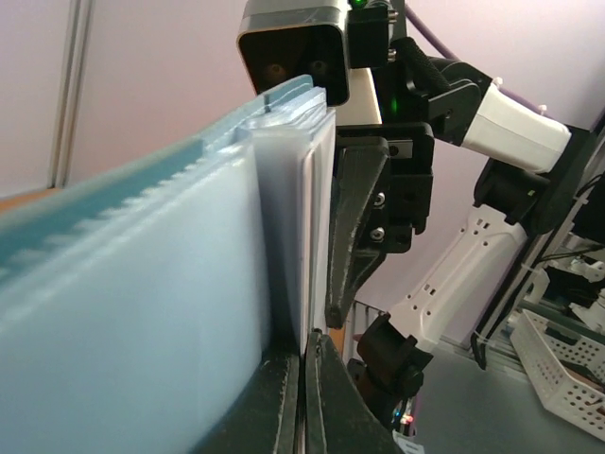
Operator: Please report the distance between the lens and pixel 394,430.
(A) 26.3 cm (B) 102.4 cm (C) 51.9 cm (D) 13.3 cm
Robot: C
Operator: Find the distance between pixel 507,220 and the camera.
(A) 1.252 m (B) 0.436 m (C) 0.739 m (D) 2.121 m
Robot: B
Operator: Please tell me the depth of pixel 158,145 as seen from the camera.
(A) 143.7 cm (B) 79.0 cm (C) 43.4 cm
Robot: B
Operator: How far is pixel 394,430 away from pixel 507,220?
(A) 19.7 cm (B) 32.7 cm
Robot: B
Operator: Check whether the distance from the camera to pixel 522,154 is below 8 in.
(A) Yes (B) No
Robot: B
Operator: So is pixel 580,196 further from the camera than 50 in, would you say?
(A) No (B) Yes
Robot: A
